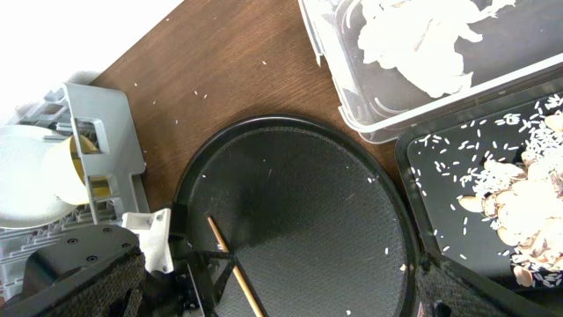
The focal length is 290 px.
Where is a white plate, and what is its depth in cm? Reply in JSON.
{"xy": [32, 207], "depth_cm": 48.4}
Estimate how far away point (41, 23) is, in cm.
42.2
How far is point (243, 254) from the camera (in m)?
0.412
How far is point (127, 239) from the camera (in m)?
0.240
